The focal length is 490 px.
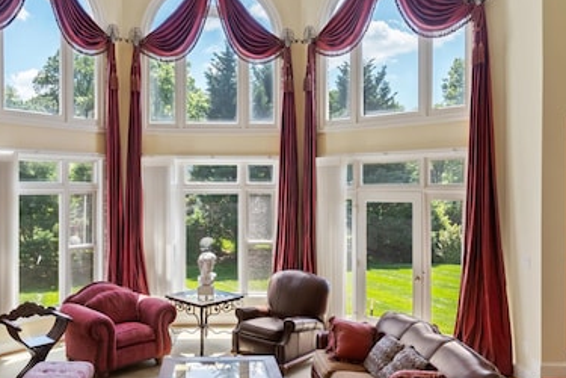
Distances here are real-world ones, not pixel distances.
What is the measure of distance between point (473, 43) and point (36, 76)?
17.0 ft

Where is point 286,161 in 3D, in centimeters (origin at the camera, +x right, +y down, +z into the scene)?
(2, -37, 657)

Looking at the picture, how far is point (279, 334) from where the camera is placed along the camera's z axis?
209 inches

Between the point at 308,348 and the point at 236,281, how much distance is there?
1661 mm

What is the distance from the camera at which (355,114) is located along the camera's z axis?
6.58 m

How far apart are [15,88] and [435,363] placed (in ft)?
17.5

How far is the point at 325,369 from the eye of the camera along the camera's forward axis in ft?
14.7

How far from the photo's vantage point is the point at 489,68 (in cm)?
559

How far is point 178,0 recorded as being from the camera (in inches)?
262

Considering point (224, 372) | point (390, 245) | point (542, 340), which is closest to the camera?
point (224, 372)

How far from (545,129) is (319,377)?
322 cm

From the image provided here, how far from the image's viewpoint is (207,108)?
682cm

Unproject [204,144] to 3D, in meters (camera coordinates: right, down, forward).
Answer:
(-1.12, -0.63, 6.77)

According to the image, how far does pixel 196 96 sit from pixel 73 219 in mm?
2411

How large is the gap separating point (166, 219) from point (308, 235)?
192cm

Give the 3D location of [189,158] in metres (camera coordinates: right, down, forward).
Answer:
(-1.32, -0.43, 6.68)

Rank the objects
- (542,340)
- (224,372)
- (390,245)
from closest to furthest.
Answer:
(224,372) < (542,340) < (390,245)

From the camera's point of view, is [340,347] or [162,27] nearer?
[340,347]

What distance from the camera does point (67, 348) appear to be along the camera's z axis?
497cm

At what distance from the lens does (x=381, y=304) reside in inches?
254

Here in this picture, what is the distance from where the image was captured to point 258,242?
6906 mm

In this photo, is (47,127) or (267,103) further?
(267,103)

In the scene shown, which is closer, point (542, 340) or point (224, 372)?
point (224, 372)
